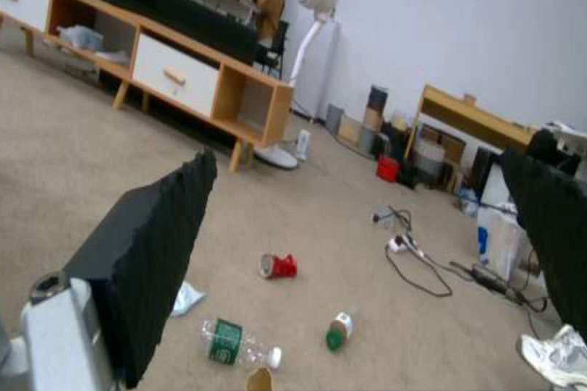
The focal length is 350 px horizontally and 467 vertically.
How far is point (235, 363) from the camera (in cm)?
73.7
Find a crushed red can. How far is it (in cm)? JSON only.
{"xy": [278, 264], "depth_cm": 108.4}
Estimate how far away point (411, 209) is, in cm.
255.3
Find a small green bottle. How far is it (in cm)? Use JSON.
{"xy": [339, 332], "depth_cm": 90.2}
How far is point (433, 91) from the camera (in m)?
3.471
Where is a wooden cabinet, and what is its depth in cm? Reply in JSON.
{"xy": [201, 83], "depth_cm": 174.3}
